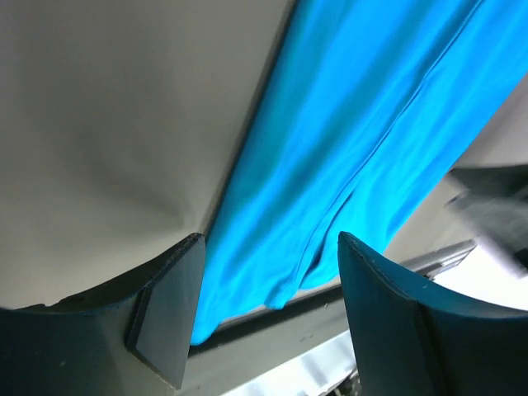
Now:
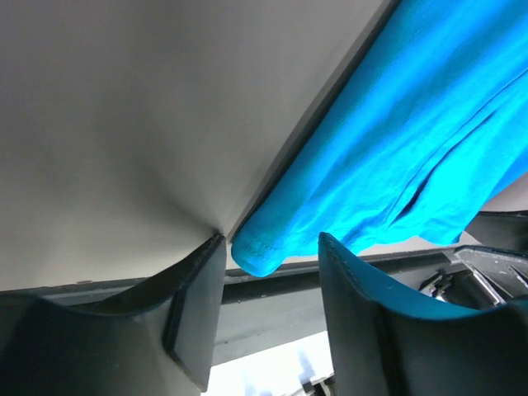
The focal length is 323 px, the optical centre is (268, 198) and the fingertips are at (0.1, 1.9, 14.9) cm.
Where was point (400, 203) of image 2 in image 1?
[303, 265]
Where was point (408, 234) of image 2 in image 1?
[330, 277]
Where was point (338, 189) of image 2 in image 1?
[246, 264]
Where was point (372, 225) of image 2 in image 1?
[286, 283]
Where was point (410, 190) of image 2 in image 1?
[308, 255]
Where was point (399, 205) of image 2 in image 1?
[303, 267]
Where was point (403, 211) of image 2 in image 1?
[310, 268]
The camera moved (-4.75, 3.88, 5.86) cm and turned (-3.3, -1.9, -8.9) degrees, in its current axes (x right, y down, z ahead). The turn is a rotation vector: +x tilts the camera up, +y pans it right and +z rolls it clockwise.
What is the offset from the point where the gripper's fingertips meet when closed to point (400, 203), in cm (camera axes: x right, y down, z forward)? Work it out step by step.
In image 1: (303, 265)
Lens distortion: small
Without the rotation = (303, 265) rotated by (3.3, 1.9, 8.9) degrees = (304, 251)
Parallax in x = 304 - 400 = -96 px
Pixels from centre = 304 - 268 = 36 px
Depth = (focal length · move right - pixels from centre · move ahead) / parallax = (323 · (-4.75) - 36 · 5.86) / (-96) = (-1534.25 - 210.96) / (-96) = -1745.21 / (-96) = 18.2 cm
Right of the camera = (x - centre x) · depth / focal length = (400 - 268) · 18.2 / 323 = 7.4 cm
Down from the camera = (y - centre y) · depth / focal length = (203 - 198) · 18.2 / 323 = 0.3 cm
From the fingertips = (right, down, depth) - fingertips = (7.4, 0.3, 18.2) - (0.1, 1.9, 14.9) = (7.3, -1.6, 3.3) cm
Between the fingers? no
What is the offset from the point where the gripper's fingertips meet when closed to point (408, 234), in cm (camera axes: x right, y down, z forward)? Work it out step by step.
In image 1: (330, 277)
Lens distortion: small
Without the rotation = (330, 277) rotated by (3.3, 1.9, 8.9) degrees = (329, 267)
Parallax in x = 329 - 408 = -79 px
Pixels from centre = 329 - 268 = 61 px
Depth = (focal length · move right - pixels from centre · move ahead) / parallax = (323 · (-4.75) - 61 · 5.86) / (-79) = (-1534.25 - 357.46) / (-79) = -1891.71 / (-79) = 23.9 cm
Right of the camera = (x - centre x) · depth / focal length = (408 - 268) · 23.9 / 323 = 10.4 cm
Down from the camera = (y - centre y) · depth / focal length = (234 - 198) · 23.9 / 323 = 2.7 cm
From the fingertips = (right, down, depth) - fingertips = (10.4, 2.7, 23.9) - (0.1, 1.9, 14.9) = (10.3, 0.8, 9.0) cm
Between the fingers? no
